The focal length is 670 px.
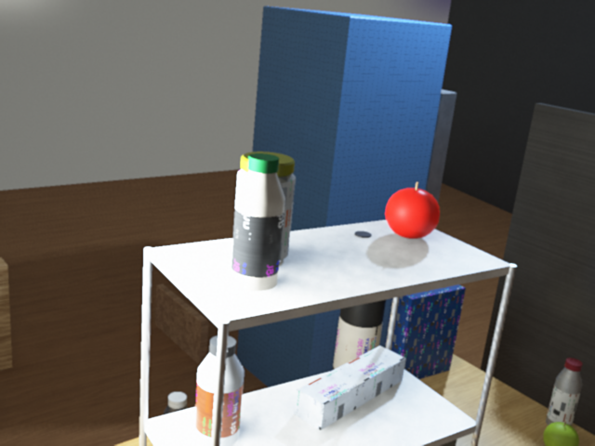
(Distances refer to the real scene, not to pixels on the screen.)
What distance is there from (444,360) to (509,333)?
14.78 inches

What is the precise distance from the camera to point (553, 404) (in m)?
1.316

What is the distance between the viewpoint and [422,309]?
138.0 centimetres

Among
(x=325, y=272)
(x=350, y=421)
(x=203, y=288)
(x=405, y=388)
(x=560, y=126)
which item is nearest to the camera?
(x=203, y=288)

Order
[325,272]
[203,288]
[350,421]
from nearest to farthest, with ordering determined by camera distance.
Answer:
1. [203,288]
2. [325,272]
3. [350,421]

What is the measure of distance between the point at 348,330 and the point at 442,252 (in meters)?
0.525

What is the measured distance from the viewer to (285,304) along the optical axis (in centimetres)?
65.5

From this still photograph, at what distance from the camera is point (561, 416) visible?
4.290 feet

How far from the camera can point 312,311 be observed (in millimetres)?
664

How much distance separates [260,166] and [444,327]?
91.3cm

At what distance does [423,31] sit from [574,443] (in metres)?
1.643

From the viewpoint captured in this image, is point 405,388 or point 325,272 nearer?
point 325,272

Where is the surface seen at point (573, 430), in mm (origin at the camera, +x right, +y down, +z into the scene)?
(506, 382, 1228)

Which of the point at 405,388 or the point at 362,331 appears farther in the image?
the point at 362,331

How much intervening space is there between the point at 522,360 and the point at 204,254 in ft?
4.106

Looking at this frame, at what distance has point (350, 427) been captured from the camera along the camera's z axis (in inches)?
33.77

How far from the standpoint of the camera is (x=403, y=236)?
86.8 centimetres

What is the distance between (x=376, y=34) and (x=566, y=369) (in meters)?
1.394

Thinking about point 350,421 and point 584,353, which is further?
point 584,353

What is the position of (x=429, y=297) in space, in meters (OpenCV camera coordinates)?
(0.271, 0.154, 1.379)

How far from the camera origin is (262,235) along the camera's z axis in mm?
658

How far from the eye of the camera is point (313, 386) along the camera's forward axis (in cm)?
87.1

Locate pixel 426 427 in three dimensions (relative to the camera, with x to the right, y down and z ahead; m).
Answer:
(0.168, 0.268, 0.873)
